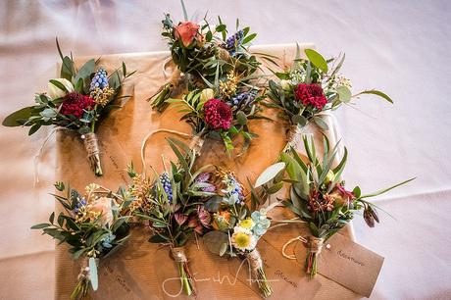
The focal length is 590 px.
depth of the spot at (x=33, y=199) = 0.565 metres
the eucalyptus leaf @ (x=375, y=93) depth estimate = 0.545 metres
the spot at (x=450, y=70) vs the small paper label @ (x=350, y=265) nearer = The small paper label @ (x=350, y=265)
